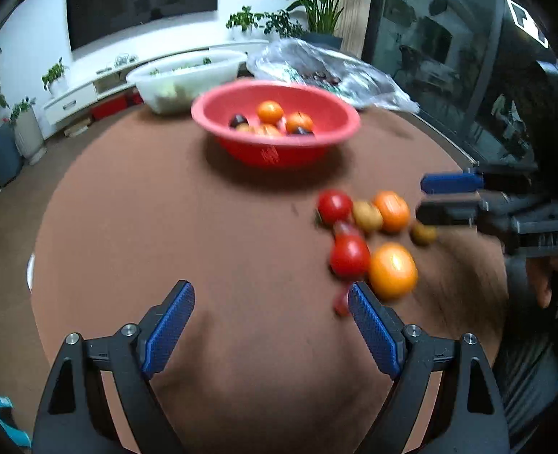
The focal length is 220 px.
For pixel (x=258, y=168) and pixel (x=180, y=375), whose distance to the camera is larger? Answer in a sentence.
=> Pixel (x=258, y=168) lies farther out.
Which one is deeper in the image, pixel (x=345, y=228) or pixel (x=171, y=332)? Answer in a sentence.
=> That would be pixel (x=345, y=228).
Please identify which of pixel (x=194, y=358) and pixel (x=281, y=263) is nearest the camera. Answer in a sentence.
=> It looks like pixel (x=194, y=358) is nearer.
